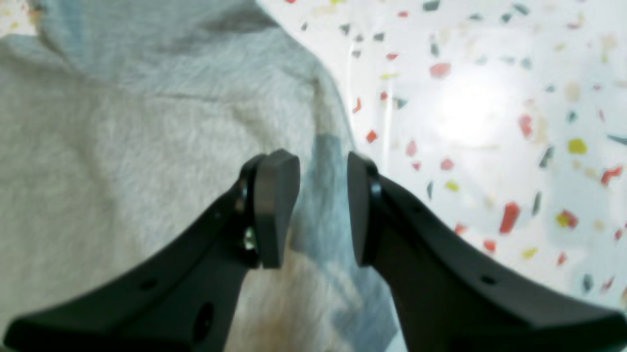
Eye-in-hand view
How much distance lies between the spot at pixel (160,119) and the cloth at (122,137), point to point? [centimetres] 2.7
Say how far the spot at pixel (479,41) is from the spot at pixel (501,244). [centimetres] 13.1
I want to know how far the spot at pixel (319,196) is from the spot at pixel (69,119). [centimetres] 17.6
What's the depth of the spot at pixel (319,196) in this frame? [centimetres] 16.9
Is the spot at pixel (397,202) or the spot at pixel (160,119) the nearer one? spot at pixel (397,202)
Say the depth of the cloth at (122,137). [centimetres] 17.4
